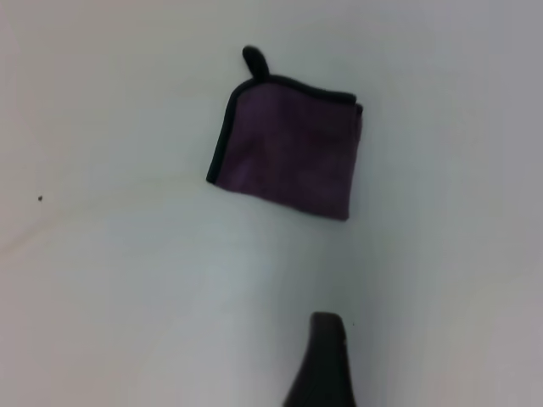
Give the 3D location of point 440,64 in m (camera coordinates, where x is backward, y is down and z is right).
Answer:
(-0.474, -0.131, 0.158)

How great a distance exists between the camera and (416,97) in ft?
1.532

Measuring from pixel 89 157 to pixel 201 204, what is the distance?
0.345 ft

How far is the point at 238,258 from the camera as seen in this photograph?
1.437 feet

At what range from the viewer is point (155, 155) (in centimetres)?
45.0

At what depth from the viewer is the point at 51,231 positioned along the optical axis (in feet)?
1.434

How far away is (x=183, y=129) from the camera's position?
0.455 m

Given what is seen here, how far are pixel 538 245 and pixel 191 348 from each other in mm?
308

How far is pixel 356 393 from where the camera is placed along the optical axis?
16.72 inches

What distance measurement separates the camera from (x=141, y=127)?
454 millimetres

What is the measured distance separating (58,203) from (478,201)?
0.361 metres

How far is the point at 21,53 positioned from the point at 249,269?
0.278 metres

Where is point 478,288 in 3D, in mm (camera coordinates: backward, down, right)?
(-440, 69, 179)

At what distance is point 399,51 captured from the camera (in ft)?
1.556

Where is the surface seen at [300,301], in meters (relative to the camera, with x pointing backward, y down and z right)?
(-0.434, 0.079, 0.028)

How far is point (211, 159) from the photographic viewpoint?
45.0 cm

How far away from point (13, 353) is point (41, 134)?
184 millimetres

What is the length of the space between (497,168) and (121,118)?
333 millimetres
